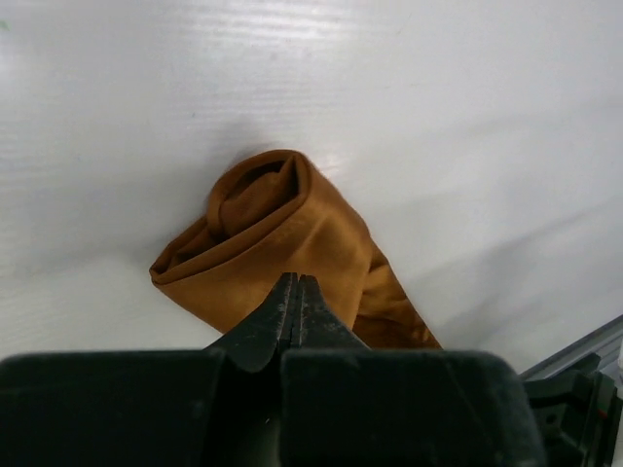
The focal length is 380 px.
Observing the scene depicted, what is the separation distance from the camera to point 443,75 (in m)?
0.21

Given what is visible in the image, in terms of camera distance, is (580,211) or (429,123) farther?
(580,211)

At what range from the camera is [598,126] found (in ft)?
1.02

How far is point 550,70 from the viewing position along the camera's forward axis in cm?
25.5

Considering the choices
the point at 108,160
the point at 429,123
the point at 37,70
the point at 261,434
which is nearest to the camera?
the point at 261,434

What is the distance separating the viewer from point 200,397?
33 millimetres

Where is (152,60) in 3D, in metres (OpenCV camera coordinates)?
(-0.061, -0.067, 0.142)

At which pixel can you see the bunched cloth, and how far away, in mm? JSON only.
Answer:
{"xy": [282, 233], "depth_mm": 169}

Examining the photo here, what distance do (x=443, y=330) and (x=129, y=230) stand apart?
0.25m

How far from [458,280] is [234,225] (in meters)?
0.20

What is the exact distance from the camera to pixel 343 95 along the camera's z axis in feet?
0.61

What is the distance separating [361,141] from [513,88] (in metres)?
0.12

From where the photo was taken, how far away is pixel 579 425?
8.36 inches

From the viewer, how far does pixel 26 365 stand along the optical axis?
1.31 inches

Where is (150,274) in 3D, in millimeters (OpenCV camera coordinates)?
(-73, 16, 169)

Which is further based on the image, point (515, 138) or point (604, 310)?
point (604, 310)

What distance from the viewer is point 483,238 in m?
0.29

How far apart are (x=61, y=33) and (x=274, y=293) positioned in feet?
0.37
